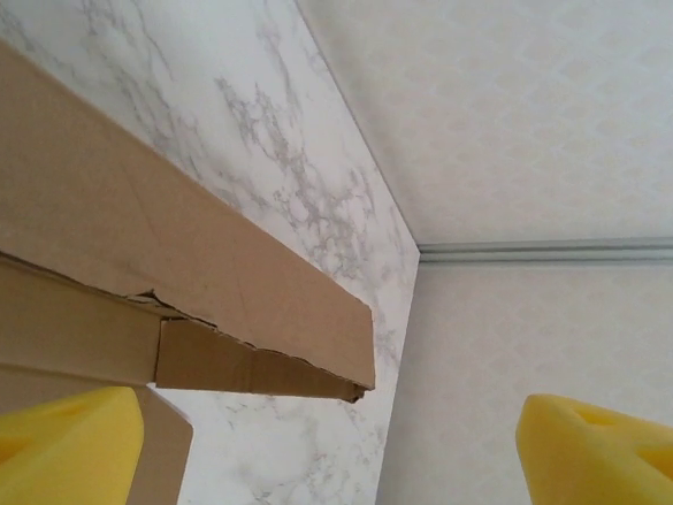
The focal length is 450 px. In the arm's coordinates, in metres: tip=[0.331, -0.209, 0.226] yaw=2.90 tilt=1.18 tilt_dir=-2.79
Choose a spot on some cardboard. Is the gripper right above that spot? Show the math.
Cardboard: pixel (66, 196)
Spot straight below the gripper: left of the picture
Gap right in the picture ≈ -0.027 m (measured parallel to the ground, though from here the point appears right of the landing spot)
Gap up in the picture ≈ 0.046 m
Picture right, in the arm's axes = (cos(yaw), sin(yaw)) = (cos(2.90), sin(2.90)) = (-0.971, 0.239)
Picture up, in the arm's axes = (-sin(yaw), cos(yaw)) = (-0.239, -0.971)
Move = gap right × picture right + gap up × picture up = -0.027 × (-0.971, 0.239) + 0.046 × (-0.239, -0.971) = (0.015, -0.051) m
Goal = tip + move = (0.331, -0.209) + (0.015, -0.051) = (0.346, -0.260) m
Length of the move = √(0.015² + (-0.051)²) = 0.053 m
Lined up (within 0.02 m)? 0.053 ≥ 0.02, so no
